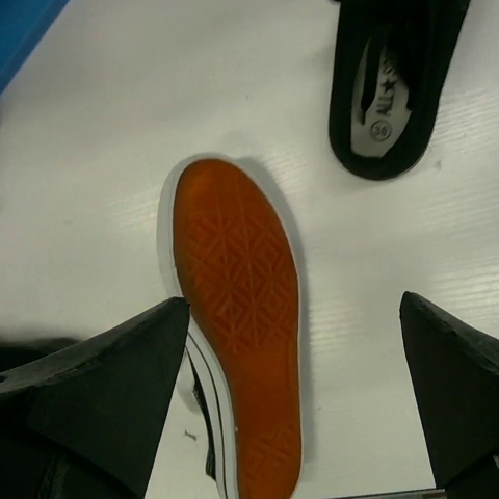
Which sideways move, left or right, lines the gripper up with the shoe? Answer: Right.
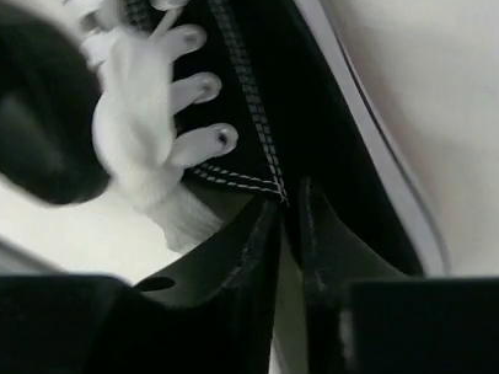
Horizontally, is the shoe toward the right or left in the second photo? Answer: Left.
